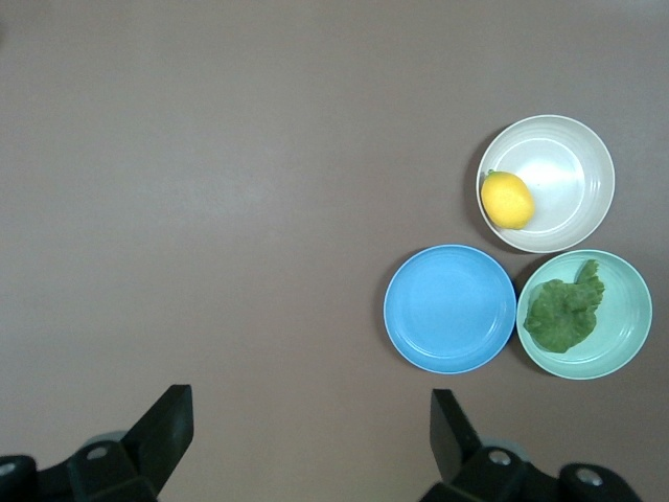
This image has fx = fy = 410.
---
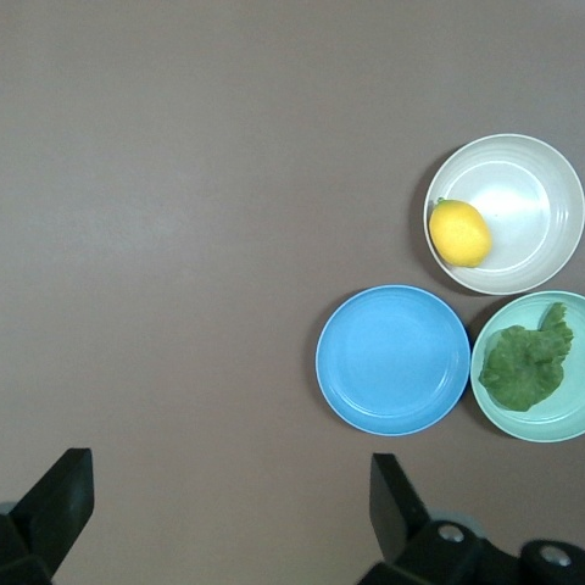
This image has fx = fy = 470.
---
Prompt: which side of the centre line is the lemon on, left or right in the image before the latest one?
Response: right

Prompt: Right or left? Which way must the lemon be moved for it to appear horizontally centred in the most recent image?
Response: left

